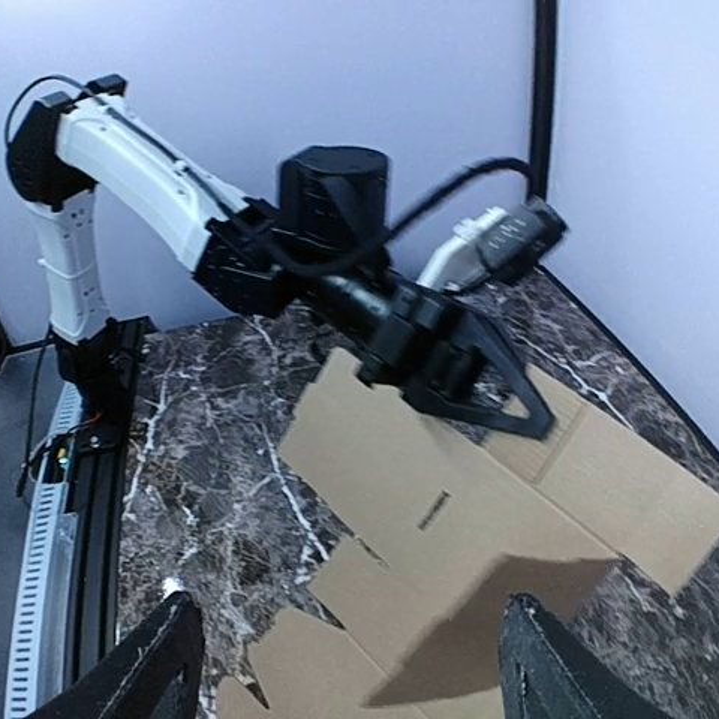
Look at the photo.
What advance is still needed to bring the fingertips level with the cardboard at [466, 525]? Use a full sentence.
Moving straight along its axis, the tool tip reaches the level of the cardboard at [466, 525] after 15.5 centimeters.

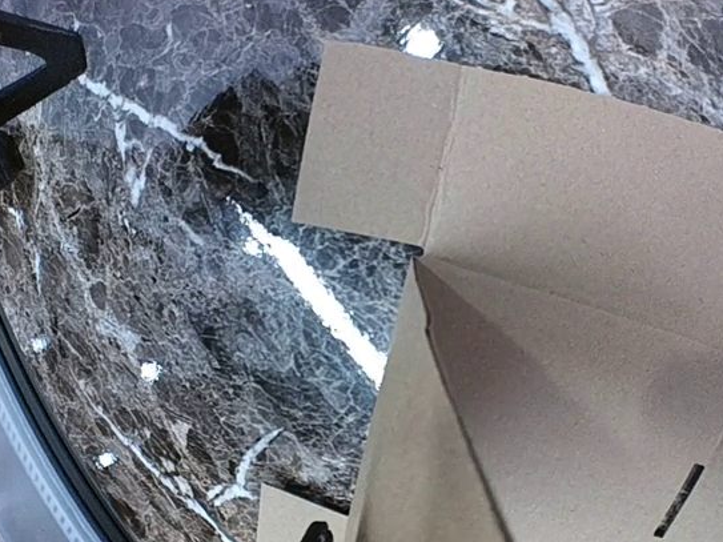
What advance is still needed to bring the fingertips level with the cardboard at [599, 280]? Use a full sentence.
Moving straight along its axis, the tool tip reaches the level of the cardboard at [599, 280] after 4.7 centimeters.

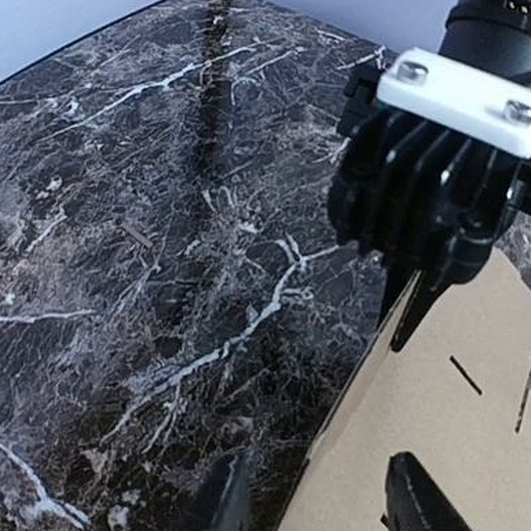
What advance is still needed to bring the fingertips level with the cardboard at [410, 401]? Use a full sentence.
Moving straight along its axis, the tool tip reaches the level of the cardboard at [410, 401] after 14.0 centimeters.

